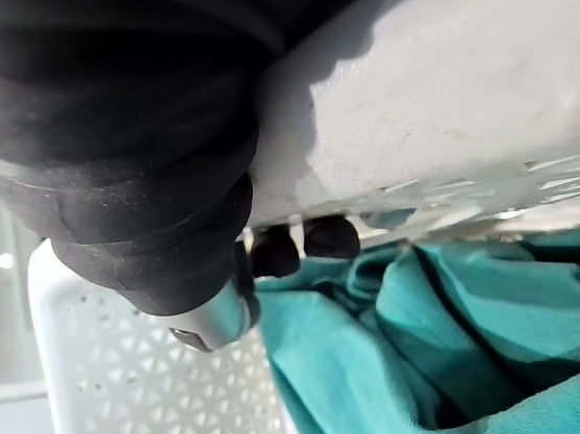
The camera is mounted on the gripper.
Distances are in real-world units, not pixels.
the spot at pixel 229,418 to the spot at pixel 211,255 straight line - 17.8 cm.
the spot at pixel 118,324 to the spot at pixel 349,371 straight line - 11.7 cm.
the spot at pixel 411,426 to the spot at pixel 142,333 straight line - 13.1 cm.
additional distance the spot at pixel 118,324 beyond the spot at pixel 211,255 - 9.3 cm.
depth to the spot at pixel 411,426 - 11.5 cm.
